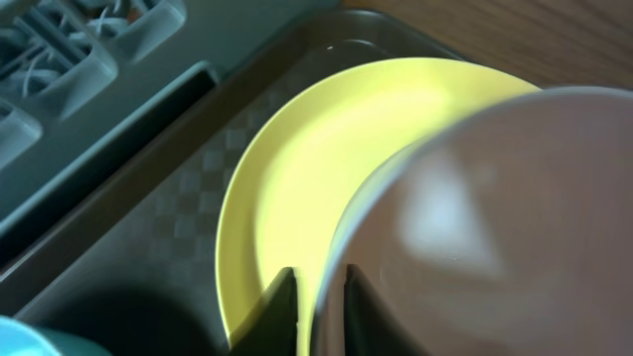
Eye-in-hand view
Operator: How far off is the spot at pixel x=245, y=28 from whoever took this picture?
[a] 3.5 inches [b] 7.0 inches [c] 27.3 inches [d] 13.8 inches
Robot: b
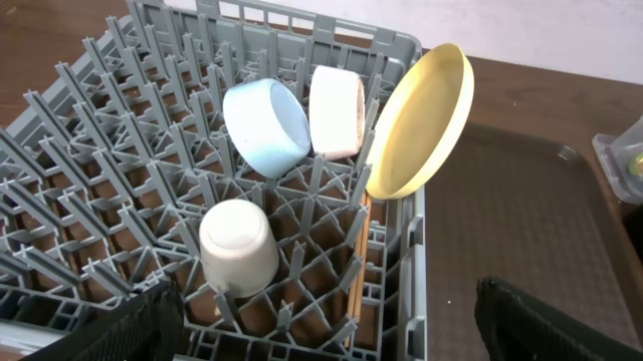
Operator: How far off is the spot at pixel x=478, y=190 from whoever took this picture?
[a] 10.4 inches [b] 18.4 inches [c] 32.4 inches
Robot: b
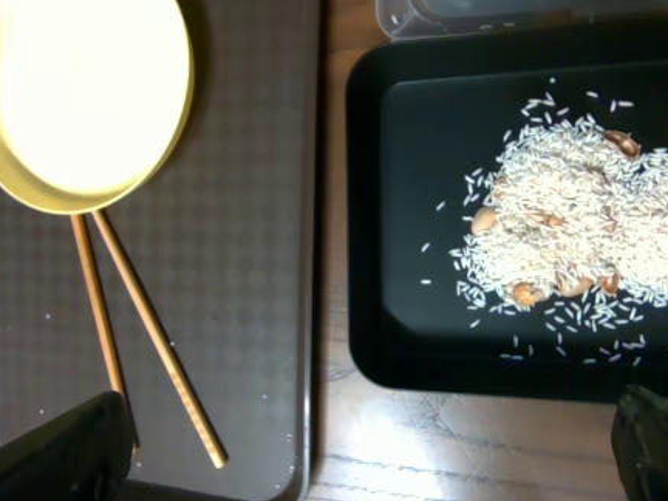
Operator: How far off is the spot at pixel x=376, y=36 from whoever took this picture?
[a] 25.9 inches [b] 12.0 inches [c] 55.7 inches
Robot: b
